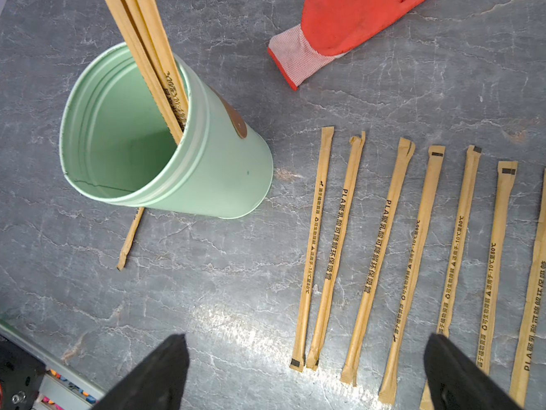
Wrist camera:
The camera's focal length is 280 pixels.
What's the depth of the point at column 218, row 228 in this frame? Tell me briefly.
From the lens, the point at column 218, row 228 is about 33.4 cm away.

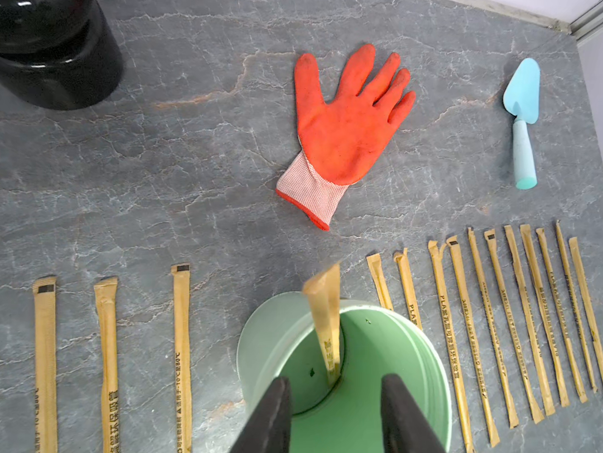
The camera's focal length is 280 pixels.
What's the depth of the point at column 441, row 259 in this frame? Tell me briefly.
From the lens, the point at column 441, row 259 is about 34.1 cm away.

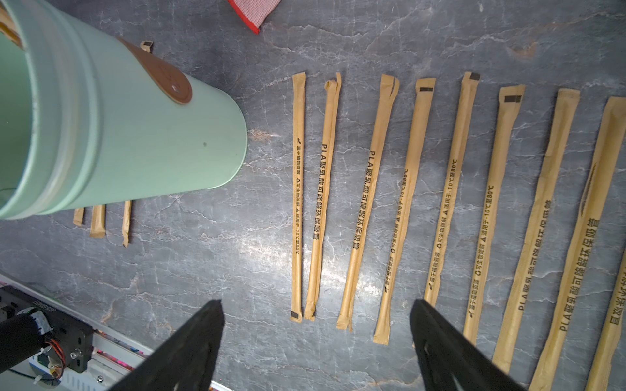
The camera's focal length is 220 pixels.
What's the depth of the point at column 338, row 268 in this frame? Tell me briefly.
From the lens, the point at column 338, row 268 is about 22.5 cm away.

